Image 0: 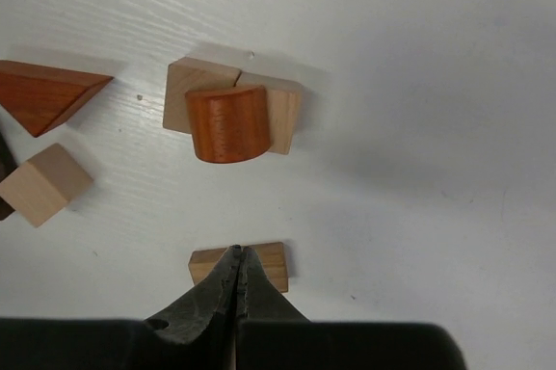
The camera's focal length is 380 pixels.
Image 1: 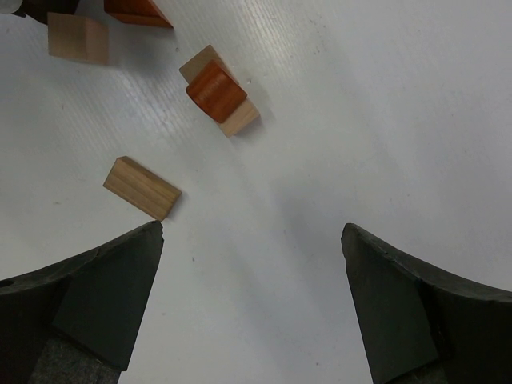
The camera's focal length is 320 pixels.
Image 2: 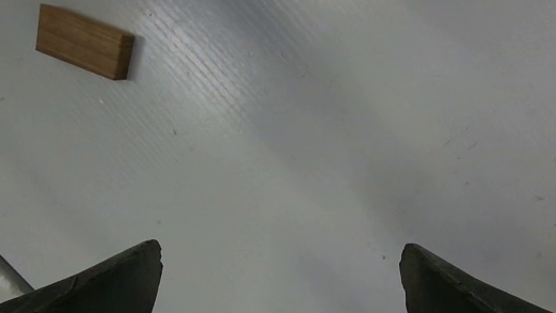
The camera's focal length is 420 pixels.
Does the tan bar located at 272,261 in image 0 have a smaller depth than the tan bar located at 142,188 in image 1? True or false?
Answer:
true
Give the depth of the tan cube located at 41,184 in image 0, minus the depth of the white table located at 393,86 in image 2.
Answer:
-50 millimetres
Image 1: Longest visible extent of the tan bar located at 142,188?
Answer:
61 millimetres
